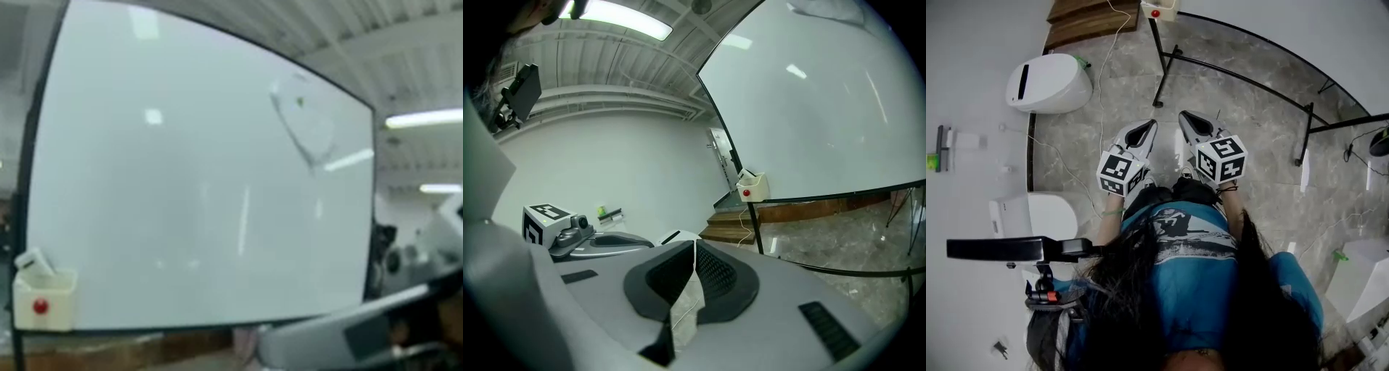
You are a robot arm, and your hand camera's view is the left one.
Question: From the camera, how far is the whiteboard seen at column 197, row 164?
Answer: 67.8 cm.

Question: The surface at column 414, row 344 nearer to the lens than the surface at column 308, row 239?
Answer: Yep.

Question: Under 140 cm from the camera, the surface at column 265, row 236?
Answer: Yep.

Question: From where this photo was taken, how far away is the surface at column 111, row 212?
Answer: 55.5 cm.

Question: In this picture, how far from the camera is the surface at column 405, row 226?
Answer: 462.7 cm.

